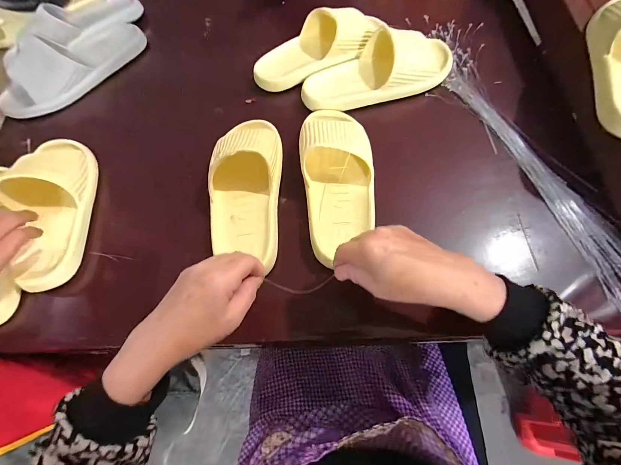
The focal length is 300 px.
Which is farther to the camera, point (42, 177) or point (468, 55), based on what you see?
point (468, 55)

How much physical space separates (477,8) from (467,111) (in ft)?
1.01

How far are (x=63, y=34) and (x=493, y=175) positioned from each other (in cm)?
84.8

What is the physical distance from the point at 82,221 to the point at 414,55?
56.8 cm

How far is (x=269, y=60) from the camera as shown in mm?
545

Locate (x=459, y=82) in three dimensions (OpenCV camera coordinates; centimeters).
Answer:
(26.0, -26.1, 51.8)

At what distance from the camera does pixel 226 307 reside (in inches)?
10.94

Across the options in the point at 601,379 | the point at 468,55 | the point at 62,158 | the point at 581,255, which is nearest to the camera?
the point at 601,379

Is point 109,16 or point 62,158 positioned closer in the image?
point 62,158

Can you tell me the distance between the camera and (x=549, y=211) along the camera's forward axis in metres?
0.41

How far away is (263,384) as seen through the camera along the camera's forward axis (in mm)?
577

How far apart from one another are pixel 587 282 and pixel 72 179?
0.70 m

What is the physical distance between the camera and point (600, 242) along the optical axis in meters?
0.38

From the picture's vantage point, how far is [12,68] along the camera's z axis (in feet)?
1.80

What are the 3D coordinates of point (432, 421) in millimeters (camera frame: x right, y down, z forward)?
(200, 312, 491)

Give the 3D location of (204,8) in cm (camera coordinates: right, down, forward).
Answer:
(-23.4, -49.6, 66.0)

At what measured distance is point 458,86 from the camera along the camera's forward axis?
0.52 meters

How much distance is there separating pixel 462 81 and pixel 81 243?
2.154 feet

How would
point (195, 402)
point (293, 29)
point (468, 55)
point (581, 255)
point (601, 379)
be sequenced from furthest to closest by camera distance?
point (195, 402)
point (293, 29)
point (468, 55)
point (581, 255)
point (601, 379)

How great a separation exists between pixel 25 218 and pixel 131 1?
553mm

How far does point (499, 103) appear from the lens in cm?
48.7

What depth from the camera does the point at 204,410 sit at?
100.7 centimetres
